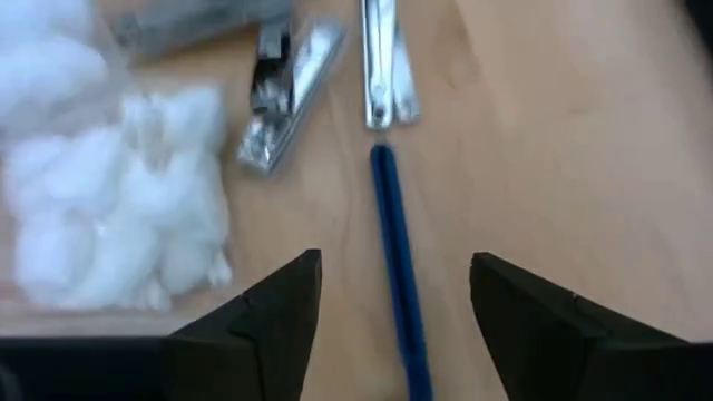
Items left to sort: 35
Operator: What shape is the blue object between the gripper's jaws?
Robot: Long, thin and straight
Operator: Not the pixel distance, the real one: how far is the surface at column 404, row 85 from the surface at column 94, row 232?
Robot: 12.8 centimeters
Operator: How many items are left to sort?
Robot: There are 35 items left to sort.
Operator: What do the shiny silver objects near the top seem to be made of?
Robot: They seem to be made of metal.
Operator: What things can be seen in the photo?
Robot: There are fluffy white balls, shiny silver objects that look like nail clippers, a dark blue stick and two black gripper jaws on a light brown surface.
